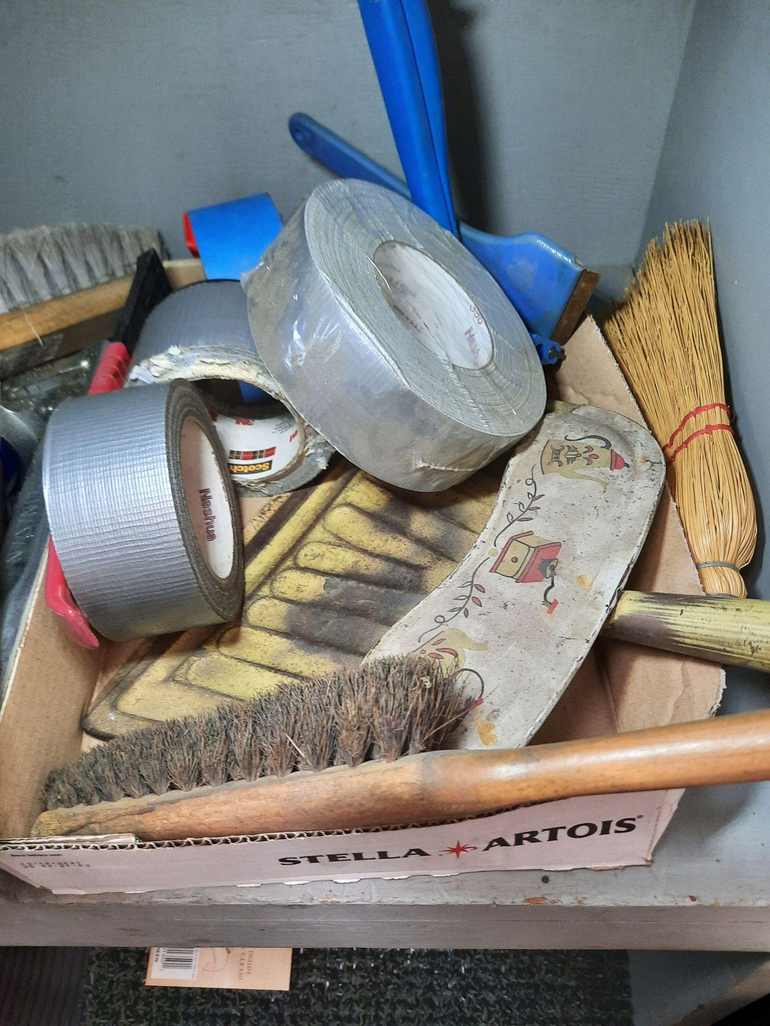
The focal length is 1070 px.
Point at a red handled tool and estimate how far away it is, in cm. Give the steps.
Position in the image: (107, 381)
Endpoints: (63, 628), (150, 249)
Size in the image = √((150 - 63)² + (628 - 249)²) = 389 px
True size ≈ 21.2 cm
Depth = focal length × true size / size in the image = 1070 × 21.2 / 389 = 58.3 cm
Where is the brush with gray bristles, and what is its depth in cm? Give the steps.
Position in the image: (269, 736)
Endpoints: (44, 789), (460, 690)
Size in the image = √((460 - 44)² + (789 - 690)²) = 428 px
True size ≈ 17.1 cm
Depth = focal length × true size / size in the image = 1070 × 17.1 / 428 = 42.8 cm
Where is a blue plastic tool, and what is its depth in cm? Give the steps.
Position in the image: (501, 255)
Endpoints: (291, 120), (581, 311)
Size in the image = √((581 - 291)² + (311 - 120)²) = 347 px
True size ≈ 19.3 cm
Depth = focal length × true size / size in the image = 1070 × 19.3 / 347 = 59.5 cm
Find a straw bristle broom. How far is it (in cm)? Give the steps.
Position in the image: (689, 399)
Endpoints: (655, 239), (729, 593)
Size in the image = √((729 - 655)² + (593 - 239)²) = 362 px
True size ≈ 18.3 cm
Depth = focal length × true size / size in the image = 1070 × 18.3 / 362 = 54.1 cm
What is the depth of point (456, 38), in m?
0.577
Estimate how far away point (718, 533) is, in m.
0.495
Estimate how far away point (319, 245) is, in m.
0.501
